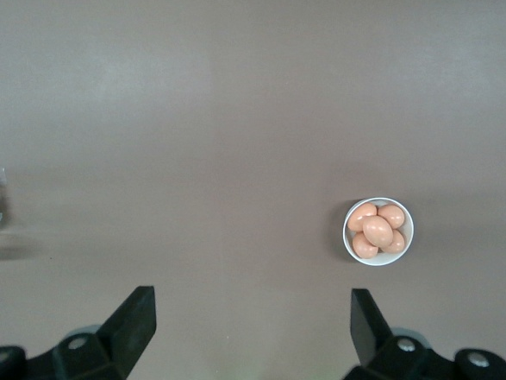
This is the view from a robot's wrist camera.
Input: Are the gripper fingertips closer than 700 mm to the orange-brown egg @ (x=363, y=248)?
Output: Yep
